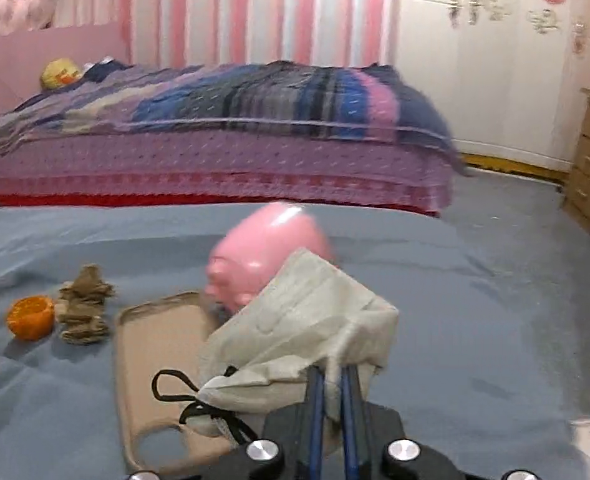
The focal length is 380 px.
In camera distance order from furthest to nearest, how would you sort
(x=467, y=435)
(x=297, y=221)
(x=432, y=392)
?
1. (x=297, y=221)
2. (x=432, y=392)
3. (x=467, y=435)

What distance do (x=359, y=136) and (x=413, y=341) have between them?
0.902 meters

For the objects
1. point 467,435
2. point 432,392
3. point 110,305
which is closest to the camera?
point 467,435

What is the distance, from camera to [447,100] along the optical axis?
2.242m

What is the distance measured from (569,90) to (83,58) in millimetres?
3470

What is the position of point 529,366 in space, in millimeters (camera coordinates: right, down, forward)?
(165, 87, 225)

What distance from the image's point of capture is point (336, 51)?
275.9 centimetres

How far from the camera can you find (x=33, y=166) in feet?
4.116

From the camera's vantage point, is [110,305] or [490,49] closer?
[110,305]

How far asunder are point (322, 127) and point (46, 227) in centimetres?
84.0

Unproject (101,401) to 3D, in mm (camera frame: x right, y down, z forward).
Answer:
(-126, 99, 208)

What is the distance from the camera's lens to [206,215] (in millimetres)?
402

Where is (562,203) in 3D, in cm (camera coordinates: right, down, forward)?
(159.4, -26.0, 190.0)

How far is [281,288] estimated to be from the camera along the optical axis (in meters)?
0.155

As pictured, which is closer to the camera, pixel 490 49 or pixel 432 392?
pixel 432 392

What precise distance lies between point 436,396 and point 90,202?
55.12 inches

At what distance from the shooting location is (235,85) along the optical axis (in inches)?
48.85

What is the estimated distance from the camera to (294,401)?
123mm

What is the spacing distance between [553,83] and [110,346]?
9.253ft

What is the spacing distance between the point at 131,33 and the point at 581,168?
3527 mm

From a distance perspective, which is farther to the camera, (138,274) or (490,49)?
(490,49)

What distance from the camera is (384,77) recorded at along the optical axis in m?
1.953

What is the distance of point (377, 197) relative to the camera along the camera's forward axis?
3.767 feet
